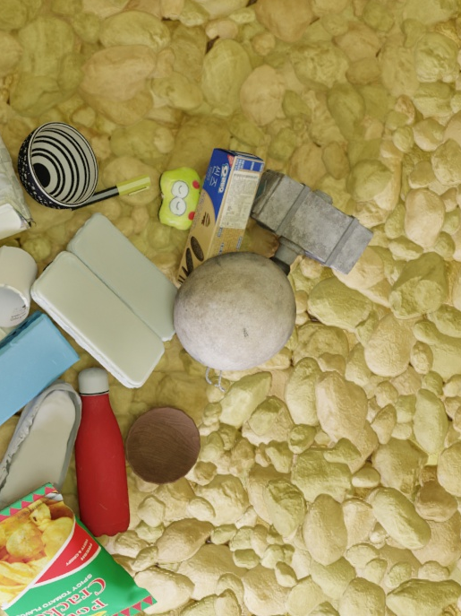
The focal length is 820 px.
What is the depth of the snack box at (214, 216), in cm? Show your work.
Edge pixels: (220, 148), (179, 284)
Actual size parallel to the image plane ≈ 20.3 cm
Size in the image = √((220 − 179)² + (284 − 148)²) = 142 px
Distance from the camera = focal length × actual size / size in the image = 820 × 20.3 / 142 = 117.2 cm
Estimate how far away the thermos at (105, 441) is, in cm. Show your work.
Edge pixels: (93, 367), (107, 536)
Actual size parallel to the image plane ≈ 24.5 cm
Size in the image = √((107 − 93)² + (536 − 367)²) = 170 px
Distance from the camera = focal length × actual size / size in the image = 820 × 24.5 / 170 = 118.2 cm
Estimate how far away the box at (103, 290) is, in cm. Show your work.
Edge pixels: (58, 254), (164, 353)
Actual size parallel to the image plane ≈ 20.4 cm
Size in the image = √((164 − 58)² + (353 − 254)²) = 145 px
Distance from the camera = focal length × actual size / size in the image = 820 × 20.4 / 145 = 115.4 cm
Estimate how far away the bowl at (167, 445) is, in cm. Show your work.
Edge pixels: (162, 407), (162, 484)
Actual size parallel to the image plane ≈ 11.5 cm
Size in the image = 484 − 407 = 77 px
Distance from the camera = focal length × actual size / size in the image = 820 × 11.5 / 77 = 122.5 cm
